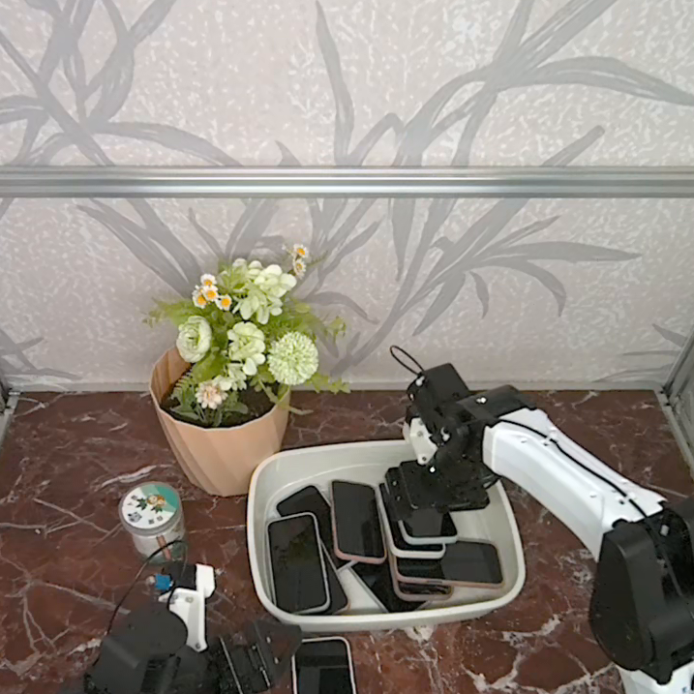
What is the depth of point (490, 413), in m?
0.714
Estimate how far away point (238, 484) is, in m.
1.039
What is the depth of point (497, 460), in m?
0.702
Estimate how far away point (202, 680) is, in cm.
67.7
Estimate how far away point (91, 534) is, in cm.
104.8
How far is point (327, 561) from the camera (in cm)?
97.8
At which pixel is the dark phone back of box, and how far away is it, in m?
(308, 499), 1.075 m
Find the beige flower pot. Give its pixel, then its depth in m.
(211, 461), 0.991 m
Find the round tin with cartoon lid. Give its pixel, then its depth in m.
(152, 513), 0.965 m
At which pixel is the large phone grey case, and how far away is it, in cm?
(298, 581), 97.4 cm
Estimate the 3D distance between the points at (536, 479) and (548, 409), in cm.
59.1
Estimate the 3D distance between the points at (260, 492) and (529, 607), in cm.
40.0
